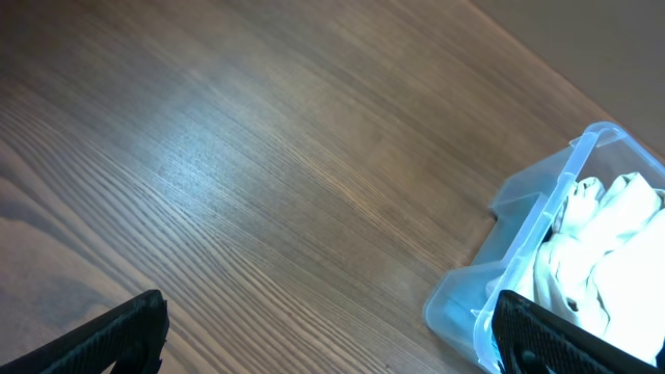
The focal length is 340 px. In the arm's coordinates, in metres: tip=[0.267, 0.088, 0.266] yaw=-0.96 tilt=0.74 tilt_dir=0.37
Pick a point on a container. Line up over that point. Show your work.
Container: at (604, 155)
Where the gripper would land: (276, 283)
Offset right in the picture ≈ 0.330 m
Offset up in the picture ≈ 0.134 m
Picture right, in the arm's axes = (cos(yaw), sin(yaw)) = (cos(-0.96), sin(-0.96)) = (0.574, -0.819)
Picture up, in the arm's axes = (-sin(yaw), cos(yaw)) = (0.819, 0.574)
Move = offset right × picture right + offset up × picture up = 0.330 × (0.574, -0.819) + 0.134 × (0.819, 0.574) = (0.299, -0.193) m
Target = tip + move = (0.267, 0.088) + (0.299, -0.193) = (0.566, -0.105) m
Distance to move = √(0.299² + (-0.193)²) = 0.356 m
Lined up before moving (within 0.02 m)? 0.356 ≥ 0.02, so no
